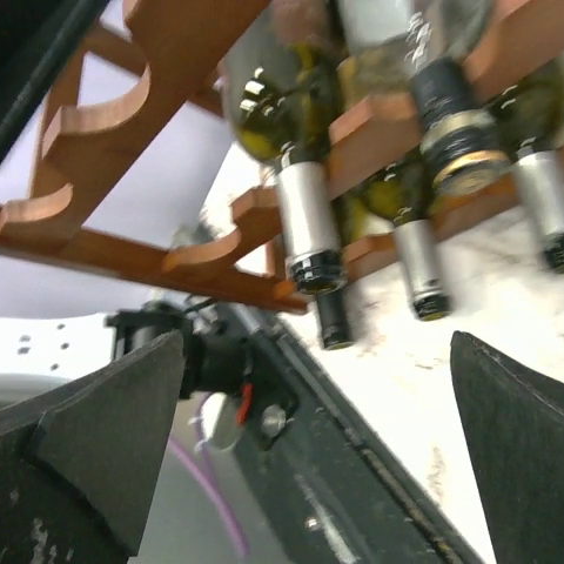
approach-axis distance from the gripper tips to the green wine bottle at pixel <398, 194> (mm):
184
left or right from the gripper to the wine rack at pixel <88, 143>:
left
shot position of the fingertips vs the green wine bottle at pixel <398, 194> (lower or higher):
lower
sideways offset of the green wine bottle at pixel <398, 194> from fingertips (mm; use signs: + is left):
-54
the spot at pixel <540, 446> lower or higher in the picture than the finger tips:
lower
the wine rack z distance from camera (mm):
218
